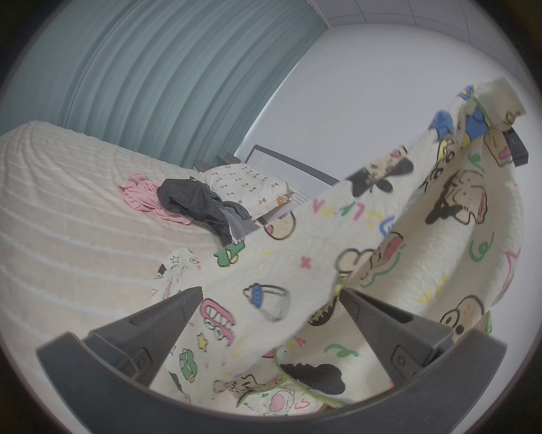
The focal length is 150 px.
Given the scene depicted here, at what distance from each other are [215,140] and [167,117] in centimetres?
54.2

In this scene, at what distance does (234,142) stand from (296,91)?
2.738 feet

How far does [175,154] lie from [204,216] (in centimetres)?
113.1

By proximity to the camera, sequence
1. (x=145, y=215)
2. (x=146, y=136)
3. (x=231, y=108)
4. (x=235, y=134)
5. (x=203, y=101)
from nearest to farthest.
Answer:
(x=145, y=215) → (x=146, y=136) → (x=203, y=101) → (x=231, y=108) → (x=235, y=134)

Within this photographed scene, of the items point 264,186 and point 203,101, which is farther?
point 203,101

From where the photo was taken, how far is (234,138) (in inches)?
57.98

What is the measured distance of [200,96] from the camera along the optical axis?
98.3cm

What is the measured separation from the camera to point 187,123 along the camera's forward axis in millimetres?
1076

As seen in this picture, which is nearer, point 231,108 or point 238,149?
point 231,108

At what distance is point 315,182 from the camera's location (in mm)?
761

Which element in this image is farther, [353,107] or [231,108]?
[231,108]

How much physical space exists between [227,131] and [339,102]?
1115 mm

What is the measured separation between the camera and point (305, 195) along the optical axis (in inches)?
30.76

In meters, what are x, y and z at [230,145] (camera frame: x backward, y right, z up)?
(-1.501, -0.444, 0.793)

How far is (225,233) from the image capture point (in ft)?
1.612

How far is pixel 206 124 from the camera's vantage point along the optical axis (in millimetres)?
1213

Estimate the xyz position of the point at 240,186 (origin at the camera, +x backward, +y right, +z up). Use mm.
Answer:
(-887, -184, 191)

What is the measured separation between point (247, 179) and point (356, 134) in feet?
2.363

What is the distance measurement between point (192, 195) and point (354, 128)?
88.6 cm

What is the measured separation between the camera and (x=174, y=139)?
3.581 feet

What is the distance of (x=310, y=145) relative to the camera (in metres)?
0.869

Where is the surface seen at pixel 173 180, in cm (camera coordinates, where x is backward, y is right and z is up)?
(-45.5, -34.7, 13.1)

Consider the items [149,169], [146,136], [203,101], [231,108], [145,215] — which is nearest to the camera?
[145,215]
